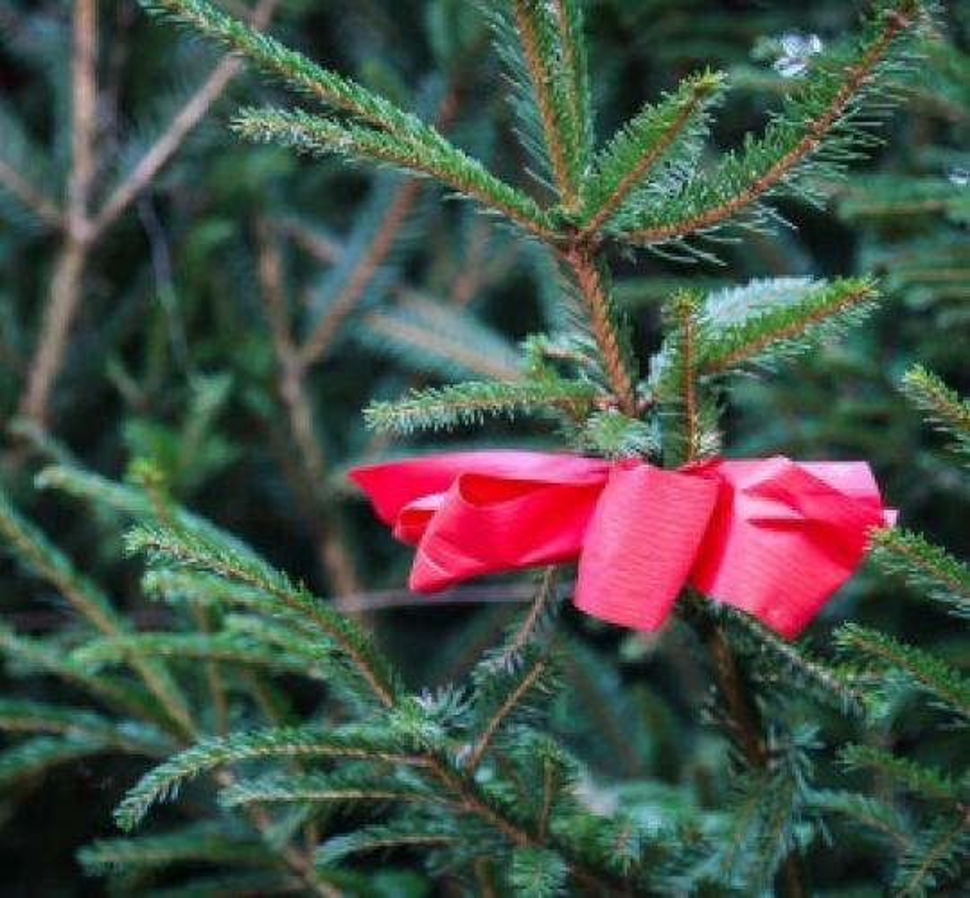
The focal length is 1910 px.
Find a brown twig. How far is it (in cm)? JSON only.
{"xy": [299, 412], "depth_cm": 99.5}
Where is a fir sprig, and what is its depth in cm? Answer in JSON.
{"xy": [478, 404], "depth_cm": 57.1}
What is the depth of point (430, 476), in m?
0.615
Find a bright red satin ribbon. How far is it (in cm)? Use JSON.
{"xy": [636, 527], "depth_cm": 55.3}
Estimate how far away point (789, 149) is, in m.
0.548
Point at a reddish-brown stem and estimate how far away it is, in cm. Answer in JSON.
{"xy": [602, 324], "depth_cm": 59.4}
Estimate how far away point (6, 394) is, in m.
0.929
